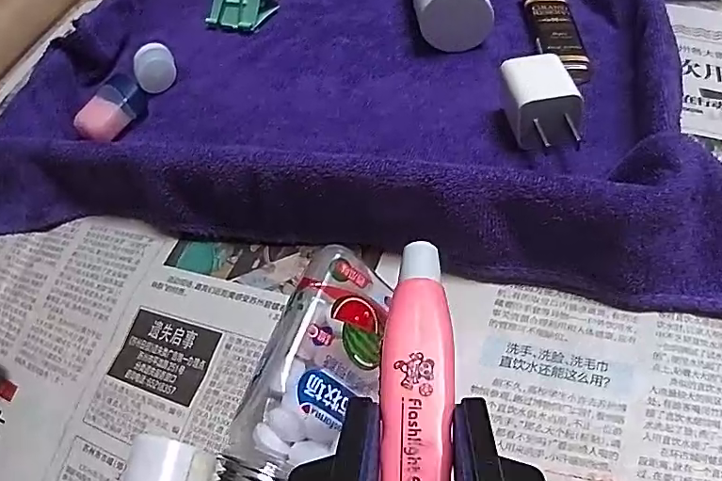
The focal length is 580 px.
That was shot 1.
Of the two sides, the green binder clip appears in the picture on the left.
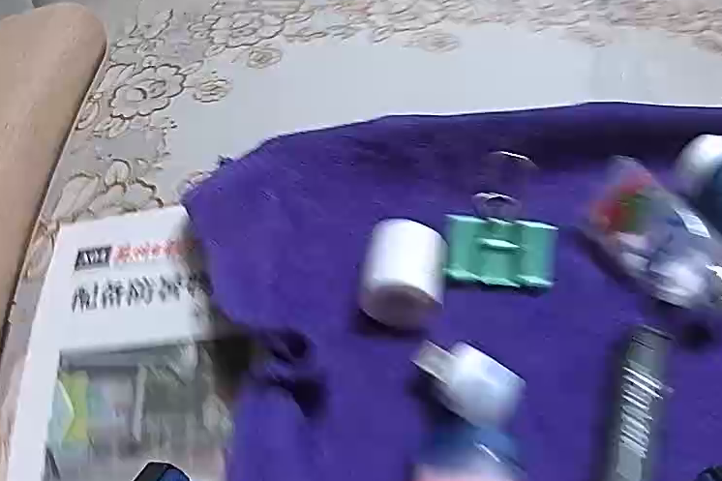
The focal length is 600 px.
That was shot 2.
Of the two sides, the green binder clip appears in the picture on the right.
